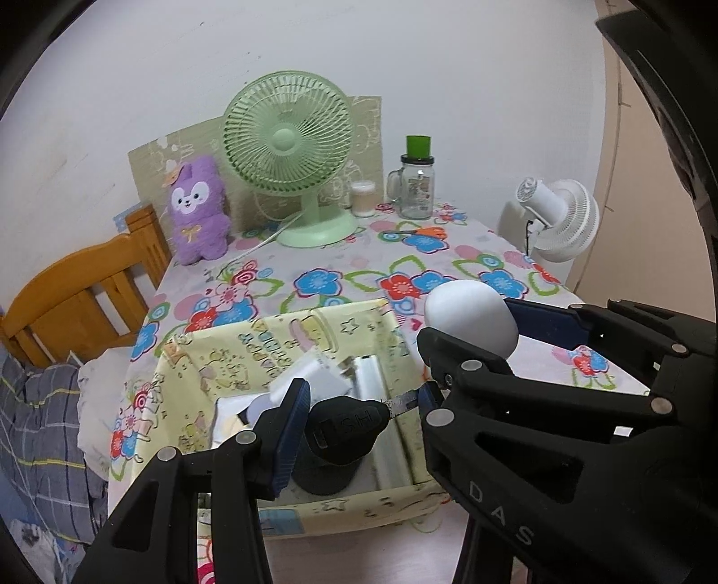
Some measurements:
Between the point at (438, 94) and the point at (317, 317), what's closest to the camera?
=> the point at (317, 317)
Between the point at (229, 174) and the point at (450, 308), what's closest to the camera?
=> the point at (450, 308)
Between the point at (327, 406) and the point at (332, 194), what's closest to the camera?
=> the point at (327, 406)
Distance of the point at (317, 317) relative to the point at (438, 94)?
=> 67.5 cm
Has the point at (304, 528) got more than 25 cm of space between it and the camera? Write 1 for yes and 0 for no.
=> 0
